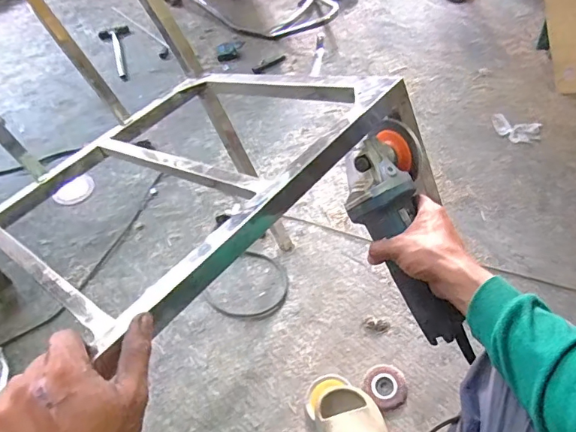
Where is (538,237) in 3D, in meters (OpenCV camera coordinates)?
(0.625, 0.053, 1.107)

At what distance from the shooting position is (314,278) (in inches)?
44.53

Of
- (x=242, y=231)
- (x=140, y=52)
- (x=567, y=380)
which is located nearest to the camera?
(x=567, y=380)

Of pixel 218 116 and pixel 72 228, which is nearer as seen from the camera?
pixel 218 116

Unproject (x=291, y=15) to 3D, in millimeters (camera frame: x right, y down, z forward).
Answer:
(25, -730, 1794)

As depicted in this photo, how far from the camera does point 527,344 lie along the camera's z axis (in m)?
0.38

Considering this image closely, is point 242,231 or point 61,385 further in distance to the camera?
point 242,231

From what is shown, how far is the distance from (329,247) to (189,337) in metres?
0.38

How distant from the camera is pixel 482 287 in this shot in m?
0.44

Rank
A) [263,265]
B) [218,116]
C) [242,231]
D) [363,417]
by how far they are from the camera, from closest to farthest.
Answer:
[242,231], [363,417], [218,116], [263,265]

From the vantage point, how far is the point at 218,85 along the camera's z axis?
86.2 cm

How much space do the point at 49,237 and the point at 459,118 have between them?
3.850ft

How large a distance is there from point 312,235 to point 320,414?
43.9cm

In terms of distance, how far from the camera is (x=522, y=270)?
1083mm

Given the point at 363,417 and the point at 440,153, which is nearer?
the point at 363,417

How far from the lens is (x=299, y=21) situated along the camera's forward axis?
5.793 ft

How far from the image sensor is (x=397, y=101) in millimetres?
577

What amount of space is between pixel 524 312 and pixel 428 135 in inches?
43.11

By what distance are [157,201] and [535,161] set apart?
102.6cm

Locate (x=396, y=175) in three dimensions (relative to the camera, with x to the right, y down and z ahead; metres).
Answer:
(0.128, -0.047, 0.544)

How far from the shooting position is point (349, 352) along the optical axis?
1022 millimetres

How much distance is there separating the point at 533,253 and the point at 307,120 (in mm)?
748

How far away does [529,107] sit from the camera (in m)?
1.36
